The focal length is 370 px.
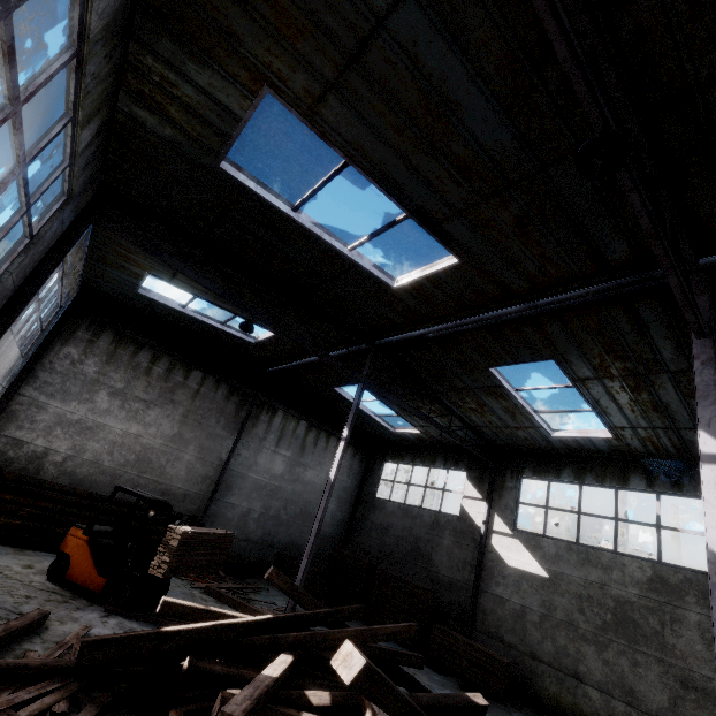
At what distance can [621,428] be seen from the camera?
1105 centimetres

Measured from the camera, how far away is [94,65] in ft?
14.2

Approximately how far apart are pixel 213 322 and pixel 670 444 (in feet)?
51.0

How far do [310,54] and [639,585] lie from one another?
14.8m

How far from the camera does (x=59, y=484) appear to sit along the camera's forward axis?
38.9 feet

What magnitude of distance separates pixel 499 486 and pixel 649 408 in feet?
23.0

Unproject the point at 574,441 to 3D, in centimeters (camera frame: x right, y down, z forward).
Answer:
(758, 294, 1278)

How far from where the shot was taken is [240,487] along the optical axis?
1678 cm

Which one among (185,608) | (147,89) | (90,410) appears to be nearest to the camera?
(147,89)

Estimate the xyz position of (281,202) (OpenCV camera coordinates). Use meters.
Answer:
(-1.47, -2.98, 7.11)

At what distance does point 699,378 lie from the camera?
208 inches

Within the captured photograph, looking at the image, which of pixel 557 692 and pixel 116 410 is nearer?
pixel 557 692

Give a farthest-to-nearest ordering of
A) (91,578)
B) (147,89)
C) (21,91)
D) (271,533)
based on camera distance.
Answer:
(271,533) → (91,578) → (147,89) → (21,91)

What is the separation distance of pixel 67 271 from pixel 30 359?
521cm

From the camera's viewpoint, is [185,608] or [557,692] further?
[557,692]

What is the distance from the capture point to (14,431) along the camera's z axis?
12.4m

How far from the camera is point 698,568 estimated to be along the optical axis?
3963cm

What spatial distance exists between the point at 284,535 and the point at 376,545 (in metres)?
4.57

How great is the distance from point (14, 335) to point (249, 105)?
8.64 m

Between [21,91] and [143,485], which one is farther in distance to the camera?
[143,485]

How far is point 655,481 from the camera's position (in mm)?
11470

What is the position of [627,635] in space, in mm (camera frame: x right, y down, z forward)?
(7617, 7867, 10265)

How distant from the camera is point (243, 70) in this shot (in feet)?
15.9
